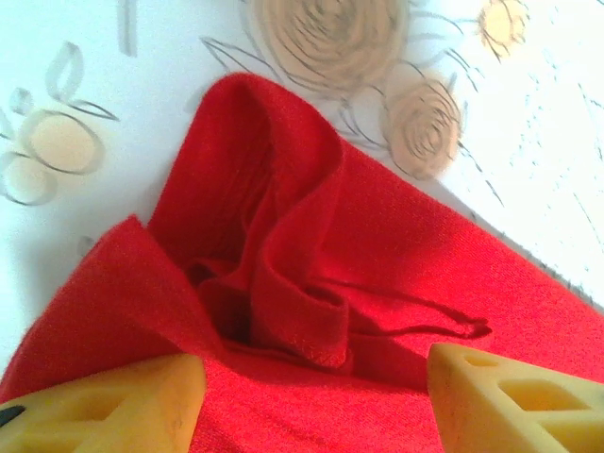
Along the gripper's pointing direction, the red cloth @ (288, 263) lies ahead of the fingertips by 11 millimeters.
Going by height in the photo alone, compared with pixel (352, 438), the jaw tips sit higher.
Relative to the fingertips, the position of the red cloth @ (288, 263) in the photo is higher.
